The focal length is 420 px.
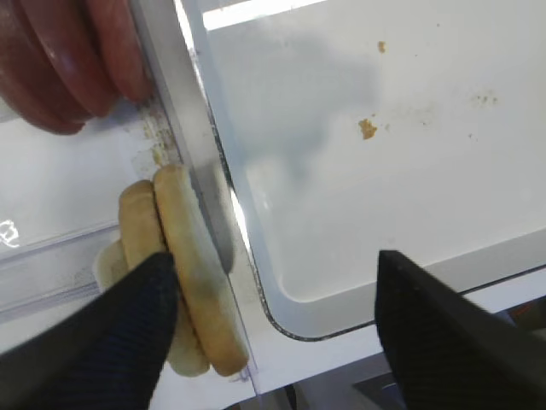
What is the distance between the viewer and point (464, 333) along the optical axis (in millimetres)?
74

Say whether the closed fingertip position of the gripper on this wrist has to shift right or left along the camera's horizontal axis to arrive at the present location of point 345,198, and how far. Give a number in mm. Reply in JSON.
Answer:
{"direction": "right", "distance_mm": 40}

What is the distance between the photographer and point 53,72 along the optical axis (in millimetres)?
153

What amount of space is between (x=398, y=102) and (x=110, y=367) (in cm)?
20.4

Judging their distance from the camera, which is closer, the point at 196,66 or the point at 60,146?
the point at 196,66

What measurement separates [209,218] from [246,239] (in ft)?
0.09

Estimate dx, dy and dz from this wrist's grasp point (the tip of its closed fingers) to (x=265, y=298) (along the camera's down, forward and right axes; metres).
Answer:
(0.033, 0.104, -0.005)

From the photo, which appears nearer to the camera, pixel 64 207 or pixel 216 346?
pixel 216 346

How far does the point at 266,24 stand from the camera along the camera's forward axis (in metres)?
0.22

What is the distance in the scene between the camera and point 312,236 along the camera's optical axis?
9.66 inches

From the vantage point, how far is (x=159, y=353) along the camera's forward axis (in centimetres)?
10.6

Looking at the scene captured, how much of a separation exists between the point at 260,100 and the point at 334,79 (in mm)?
42

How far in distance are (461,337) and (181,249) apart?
9.7 centimetres

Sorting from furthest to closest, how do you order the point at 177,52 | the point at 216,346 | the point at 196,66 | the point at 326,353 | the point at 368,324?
the point at 326,353 → the point at 368,324 → the point at 177,52 → the point at 196,66 → the point at 216,346

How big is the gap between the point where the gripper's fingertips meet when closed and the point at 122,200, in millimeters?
78

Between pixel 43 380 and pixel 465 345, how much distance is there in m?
0.07

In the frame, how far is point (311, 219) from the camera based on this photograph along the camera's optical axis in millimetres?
243

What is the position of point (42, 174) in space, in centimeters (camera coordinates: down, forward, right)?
(-0.5, 21.8, -12.0)

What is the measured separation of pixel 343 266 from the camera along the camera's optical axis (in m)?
0.25

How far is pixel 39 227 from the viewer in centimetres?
22.4

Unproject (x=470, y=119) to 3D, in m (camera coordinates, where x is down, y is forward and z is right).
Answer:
(-0.038, 0.244, 0.114)

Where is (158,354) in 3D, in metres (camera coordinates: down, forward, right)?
(0.042, 0.105, -0.029)

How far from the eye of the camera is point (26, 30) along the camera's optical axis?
14.5 centimetres

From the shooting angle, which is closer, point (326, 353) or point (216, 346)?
point (216, 346)

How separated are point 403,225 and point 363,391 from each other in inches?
15.24

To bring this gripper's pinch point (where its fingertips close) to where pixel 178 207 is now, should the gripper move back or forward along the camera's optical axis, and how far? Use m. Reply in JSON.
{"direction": "forward", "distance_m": 0.030}

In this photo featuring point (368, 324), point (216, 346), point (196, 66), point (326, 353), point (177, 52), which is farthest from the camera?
point (326, 353)
